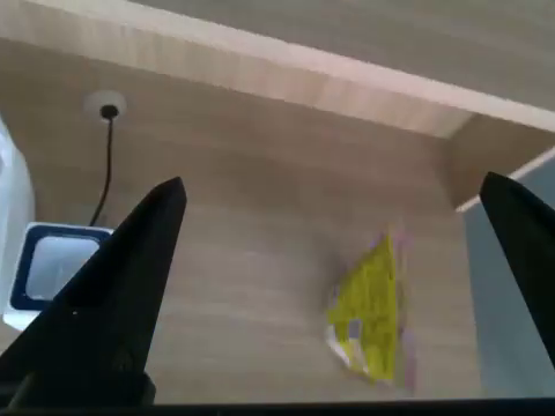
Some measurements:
Of the two, the spot at <459, 249> and the scanner at pixel <49, 266>, the farther is the spot at <459, 249>.
The camera depth at the spot at <360, 281> is forty-two centimetres.
Along the camera's viewing axis, the spot at <500, 95> is thirty-eight centimetres out.
The range from the camera to the spot at <102, 198> is fifty centimetres.
